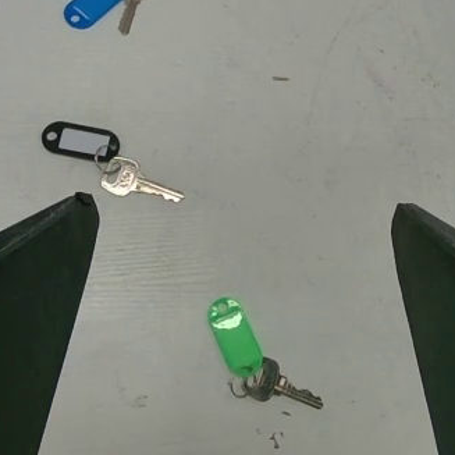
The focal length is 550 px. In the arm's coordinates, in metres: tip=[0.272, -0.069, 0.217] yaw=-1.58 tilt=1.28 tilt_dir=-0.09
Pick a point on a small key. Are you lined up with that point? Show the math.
Small key: at (121, 178)
Going straight down, the gripper lands at: (168, 297)
Gap right in the image ≈ -0.035 m
Gap up in the image ≈ 0.072 m
Image right, in the arm's axes = (cos(yaw), sin(yaw)) = (cos(-1.58), sin(-1.58)) = (-0.009, -1.000)
Image up, in the arm's axes = (-sin(yaw), cos(yaw)) = (1.000, -0.009)
Move = gap right × image right + gap up × image up = -0.035 × (-0.009, -1.000) + 0.072 × (1.000, -0.009) = (0.072, 0.034) m
Target = tip + move = (0.272, -0.069) + (0.072, 0.034) = (0.344, -0.035) m
Distance to move = √(0.072² + 0.034²) = 0.080 m
Lined up (within 0.02 m)? 0.080 ≥ 0.02, so no
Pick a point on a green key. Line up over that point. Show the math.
Green key: at (240, 348)
Going straight down, the gripper lands at: (168, 297)
Gap right in the image ≈ 0.045 m
Gap up in the image ≈ -0.029 m
Image right, in the arm's axes = (cos(yaw), sin(yaw)) = (cos(-1.58), sin(-1.58)) = (-0.009, -1.000)
Image up, in the arm's axes = (-sin(yaw), cos(yaw)) = (1.000, -0.009)
Move = gap right × image right + gap up × image up = 0.045 × (-0.009, -1.000) + (-0.029) × (1.000, -0.009) = (-0.029, -0.045) m
Target = tip + move = (0.272, -0.069) + (-0.029, -0.045) = (0.243, -0.114) m
Distance to move = √((-0.029)² + (-0.045)²) = 0.054 m
Lined up before the move (within 0.02 m)? 0.054 ≥ 0.02, so no
